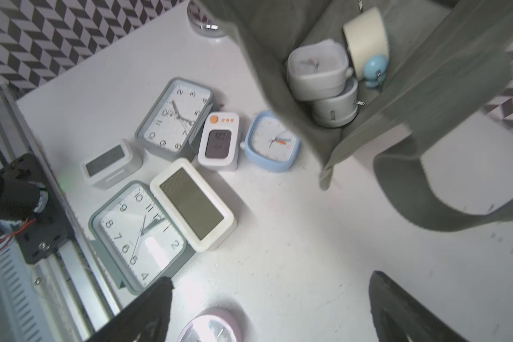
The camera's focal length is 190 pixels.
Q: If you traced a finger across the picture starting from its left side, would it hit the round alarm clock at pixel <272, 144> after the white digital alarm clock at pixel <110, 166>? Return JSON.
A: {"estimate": "yes"}
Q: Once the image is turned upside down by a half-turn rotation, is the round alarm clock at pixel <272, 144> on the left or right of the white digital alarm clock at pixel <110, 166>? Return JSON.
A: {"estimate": "left"}
